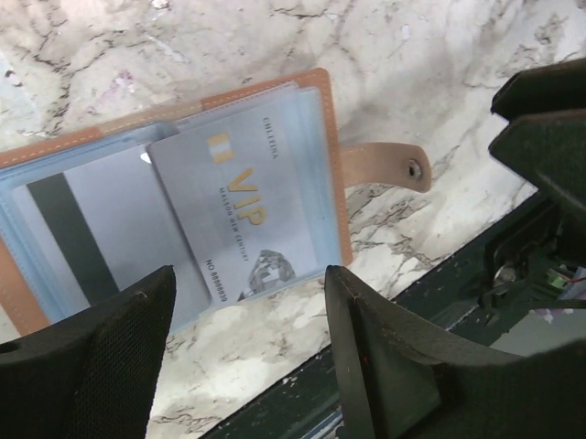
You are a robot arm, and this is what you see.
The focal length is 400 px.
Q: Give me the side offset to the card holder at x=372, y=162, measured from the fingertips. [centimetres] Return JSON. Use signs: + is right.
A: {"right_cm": 5.9}
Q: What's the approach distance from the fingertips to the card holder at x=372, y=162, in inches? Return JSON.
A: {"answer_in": 2.7}
